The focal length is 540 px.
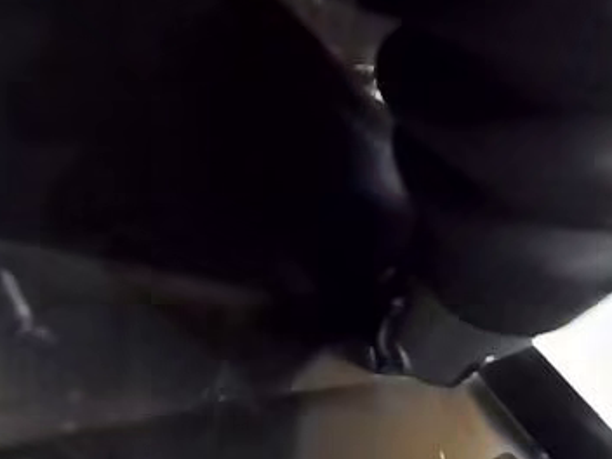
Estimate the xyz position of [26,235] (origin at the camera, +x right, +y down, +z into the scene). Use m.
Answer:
(-0.037, 0.001, 0.072)

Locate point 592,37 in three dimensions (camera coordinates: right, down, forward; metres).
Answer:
(0.027, -0.018, 0.056)

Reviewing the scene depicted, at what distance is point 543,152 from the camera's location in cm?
6.6

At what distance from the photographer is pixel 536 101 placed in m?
0.06

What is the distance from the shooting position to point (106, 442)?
65 mm

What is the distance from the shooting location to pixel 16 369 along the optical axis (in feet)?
0.20

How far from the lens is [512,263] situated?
0.253 feet

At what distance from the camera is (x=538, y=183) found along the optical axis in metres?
0.07

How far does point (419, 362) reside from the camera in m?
0.09

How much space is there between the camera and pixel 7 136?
7.4 centimetres

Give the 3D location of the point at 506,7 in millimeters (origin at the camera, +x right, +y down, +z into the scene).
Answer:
(19, -21, 59)

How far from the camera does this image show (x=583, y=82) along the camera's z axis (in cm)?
5.9
